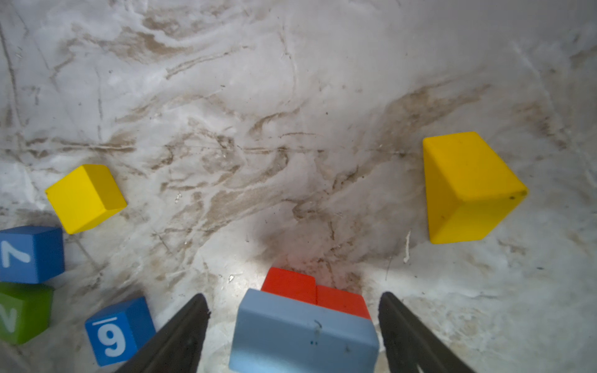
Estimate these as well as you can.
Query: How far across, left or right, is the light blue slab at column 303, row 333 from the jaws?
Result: Right: 0.2 inches.
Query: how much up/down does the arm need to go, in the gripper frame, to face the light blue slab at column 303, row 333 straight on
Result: Down: 0.1 inches.
